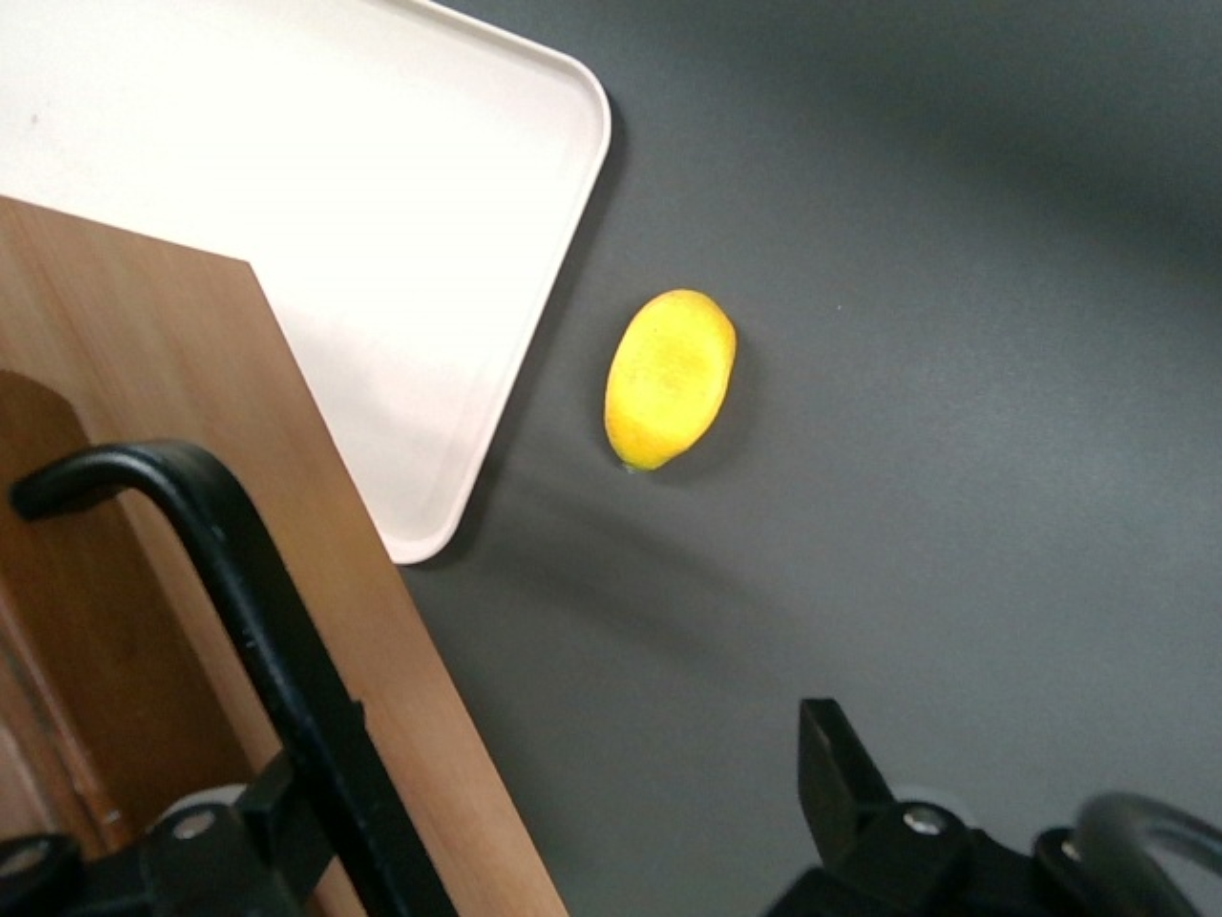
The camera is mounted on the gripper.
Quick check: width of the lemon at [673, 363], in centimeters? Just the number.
5.2
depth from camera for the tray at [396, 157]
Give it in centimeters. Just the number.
37.3
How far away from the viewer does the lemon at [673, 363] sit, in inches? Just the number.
12.9
